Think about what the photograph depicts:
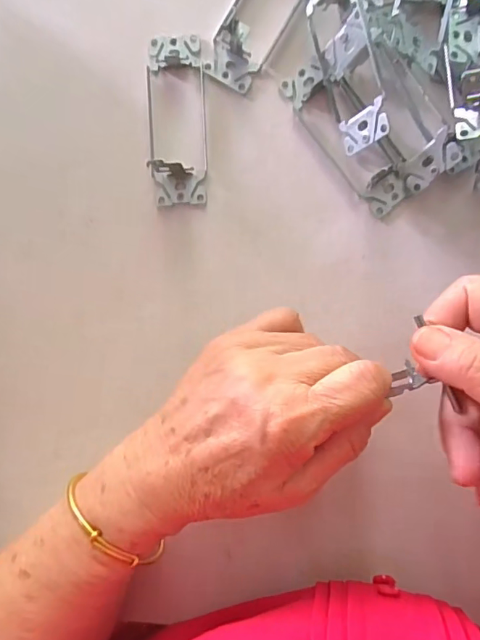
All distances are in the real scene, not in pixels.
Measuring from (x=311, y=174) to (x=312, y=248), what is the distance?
46 mm

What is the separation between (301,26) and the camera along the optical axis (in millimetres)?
314

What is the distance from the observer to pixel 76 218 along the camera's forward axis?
32.4 centimetres

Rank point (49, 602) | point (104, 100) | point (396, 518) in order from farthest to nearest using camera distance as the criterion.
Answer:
point (104, 100), point (396, 518), point (49, 602)

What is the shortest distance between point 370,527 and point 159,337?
7.34 inches

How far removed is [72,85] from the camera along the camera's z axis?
0.33 m

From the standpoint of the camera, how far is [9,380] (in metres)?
0.32

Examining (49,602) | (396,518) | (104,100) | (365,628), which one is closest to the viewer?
(365,628)

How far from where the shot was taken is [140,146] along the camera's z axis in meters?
0.32

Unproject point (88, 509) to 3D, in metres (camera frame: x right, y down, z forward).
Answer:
(-0.080, 0.101, 0.239)

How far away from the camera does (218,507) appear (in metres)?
0.22

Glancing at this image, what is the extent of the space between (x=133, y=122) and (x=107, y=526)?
251 mm

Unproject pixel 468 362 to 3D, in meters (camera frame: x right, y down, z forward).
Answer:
(0.099, 0.019, 0.202)

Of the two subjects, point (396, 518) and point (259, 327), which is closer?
point (259, 327)

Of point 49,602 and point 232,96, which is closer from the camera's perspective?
point 49,602

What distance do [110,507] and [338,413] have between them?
0.13 metres

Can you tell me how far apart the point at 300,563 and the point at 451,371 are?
17.3 centimetres

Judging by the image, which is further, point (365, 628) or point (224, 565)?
point (224, 565)

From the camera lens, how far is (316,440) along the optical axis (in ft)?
0.68

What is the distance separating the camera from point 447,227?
0.989ft

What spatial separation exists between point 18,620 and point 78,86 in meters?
0.33

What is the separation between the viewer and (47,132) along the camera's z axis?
0.33m

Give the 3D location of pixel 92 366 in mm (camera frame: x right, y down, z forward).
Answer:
(-99, 32, 314)
